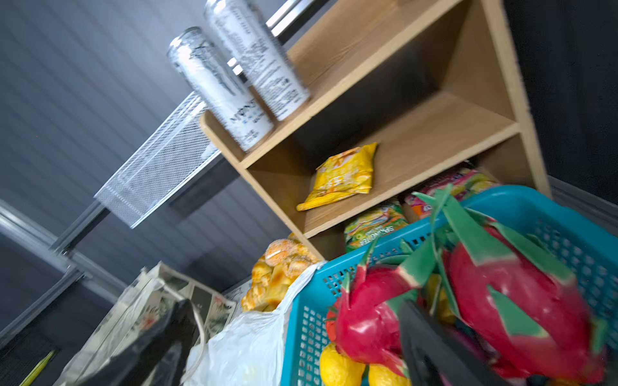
Operator: To approach the dragon fruit located at [511, 288] from its side facing away from the gripper, should you come in from the right or left, in the camera's view?
Robot: right
Operator: Which direction in the picture, right or left, would the dragon fruit located at [511, 288] travel if it were pushed directly away from the gripper?
Robot: right
